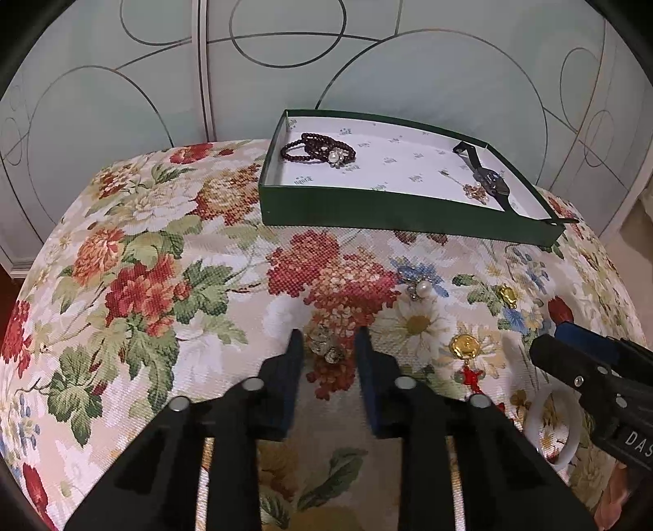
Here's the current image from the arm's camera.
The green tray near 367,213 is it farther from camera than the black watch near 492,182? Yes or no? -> no
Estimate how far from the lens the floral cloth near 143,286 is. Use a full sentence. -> The floral cloth near 143,286 has a depth from the camera of 13.6 cm.
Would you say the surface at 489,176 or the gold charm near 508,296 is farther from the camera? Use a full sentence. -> Checking the surface at 489,176 against the gold charm near 508,296, the farther from the camera turns out to be the surface at 489,176.
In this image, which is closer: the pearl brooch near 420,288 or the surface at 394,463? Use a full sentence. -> Of the pearl brooch near 420,288 and the surface at 394,463, the shallower in depth is the surface at 394,463.
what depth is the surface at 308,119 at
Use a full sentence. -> In camera coordinates, the surface at 308,119 has a depth of 28.6 cm.
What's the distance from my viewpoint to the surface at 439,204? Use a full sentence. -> The surface at 439,204 is at a depth of 16.7 cm.
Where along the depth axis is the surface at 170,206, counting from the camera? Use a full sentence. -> The range from the camera to the surface at 170,206 is 18.9 cm.
